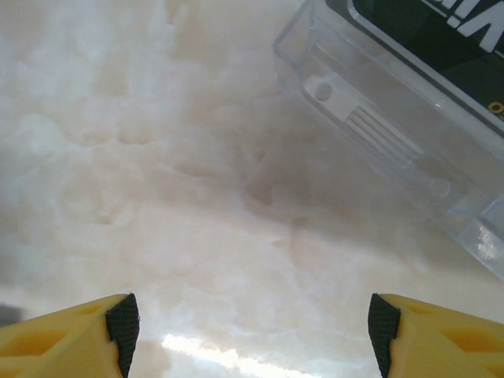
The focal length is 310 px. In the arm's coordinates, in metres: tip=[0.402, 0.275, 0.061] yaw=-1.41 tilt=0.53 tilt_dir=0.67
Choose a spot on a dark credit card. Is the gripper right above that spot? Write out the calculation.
Dark credit card: pixel (441, 36)
Spot straight below the gripper: (282, 271)
Gap right in the image ≈ 0.052 m
Gap up in the image ≈ 0.079 m
Image right, in the arm's axes = (cos(yaw), sin(yaw)) = (cos(-1.41), sin(-1.41)) = (0.160, -0.987)
Image up, in the arm's axes = (-sin(yaw), cos(yaw)) = (0.987, 0.160)
Move = gap right × image right + gap up × image up = 0.052 × (0.160, -0.987) + 0.079 × (0.987, 0.160) = (0.086, -0.039) m
Goal = tip + move = (0.402, 0.275) + (0.086, -0.039) = (0.488, 0.236) m
Length of the move = √(0.086² + (-0.039)²) = 0.094 m
Lined up (within 0.02 m)? 0.094 ≥ 0.02, so no
